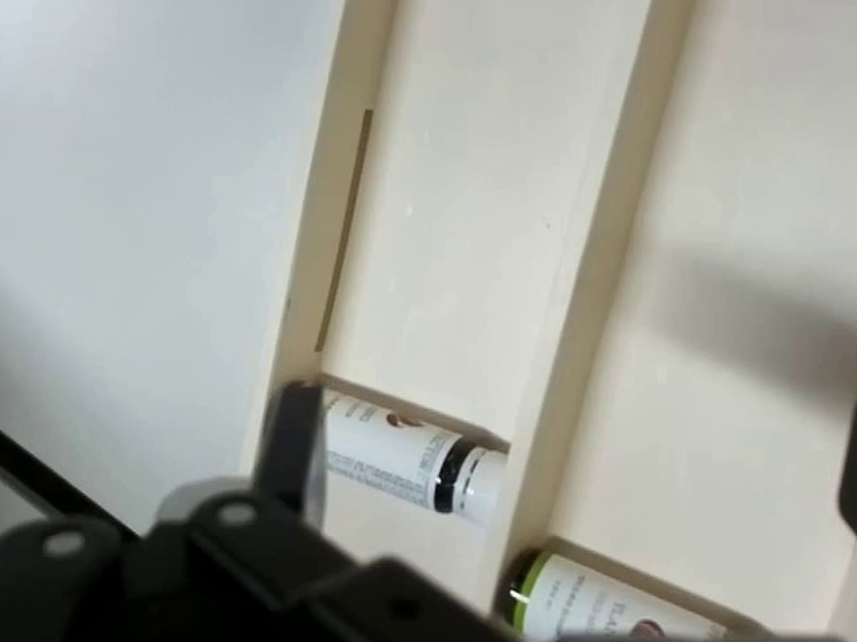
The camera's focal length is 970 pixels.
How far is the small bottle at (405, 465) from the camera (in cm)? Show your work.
Physical size: about 2.3 cm
Opposite edges: (395, 494), (420, 422)
Apparent size = sqrt((420 - 395)^2 + (494 - 422)^2) = 76 px
Depth = focal length * physical size / apparent size = 970 * 2.3 / 76 = 29.4 cm
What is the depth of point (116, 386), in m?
0.37
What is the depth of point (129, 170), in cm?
35.7
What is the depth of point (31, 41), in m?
0.37
